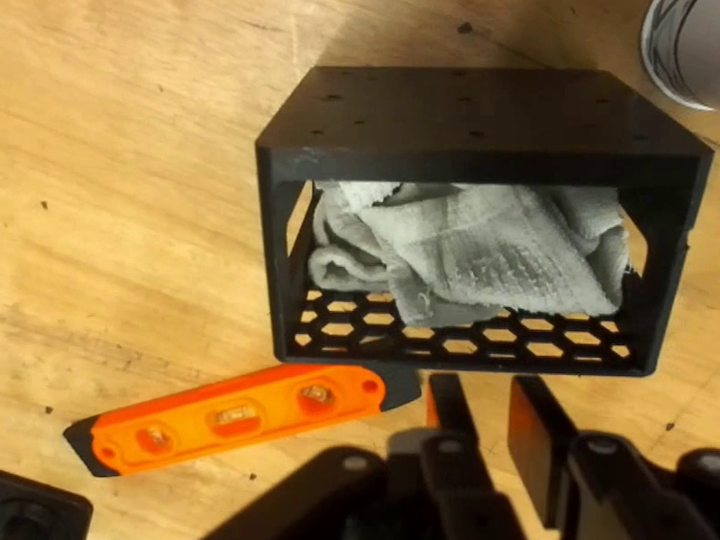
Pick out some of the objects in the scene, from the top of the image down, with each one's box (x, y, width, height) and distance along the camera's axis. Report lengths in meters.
1. black plastic basket: [256, 67, 456, 309]; 0.204 m
2. gray cloth: [309, 182, 320, 145]; 0.229 m
3. orange spirit level: [64, 364, 356, 113]; 0.392 m

